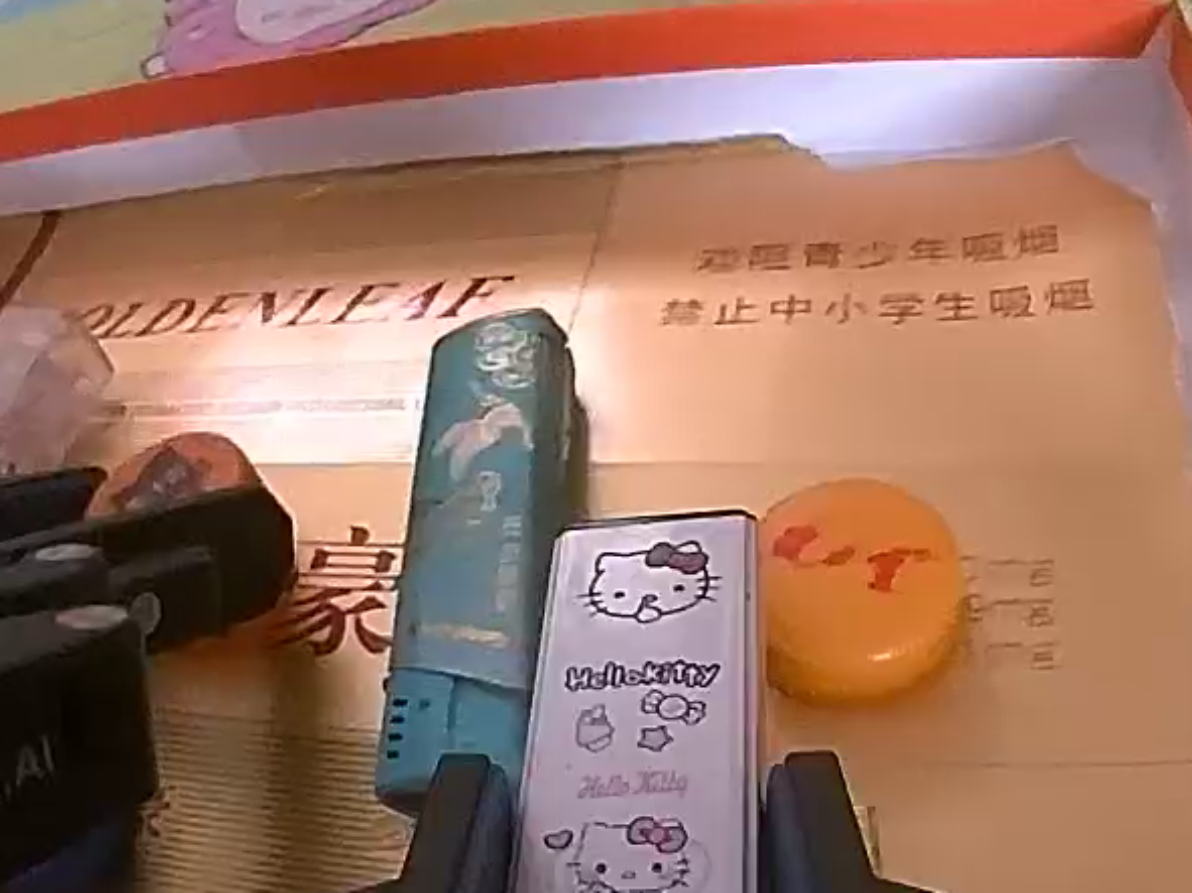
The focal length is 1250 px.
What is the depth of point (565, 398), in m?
0.190
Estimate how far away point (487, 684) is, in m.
0.156
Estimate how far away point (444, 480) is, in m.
0.179
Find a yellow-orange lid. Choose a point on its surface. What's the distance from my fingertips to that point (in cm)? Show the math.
Where the fingertips would meet: at (658, 811), depth ≈ 12.9 cm
Yellow-orange lid: at (854, 557), depth ≈ 15.8 cm
Ahead = object depth - fingertip depth = 15.8 - 12.9 = 2.9 cm
Right of the fingertips ≈ 2.5 cm
Down from the fingertips ≈ -2.5 cm
Distance = √(ahead² + right² + down²) = √(2.9² + 2.5² + (-2.5)²) = 4.6 cm
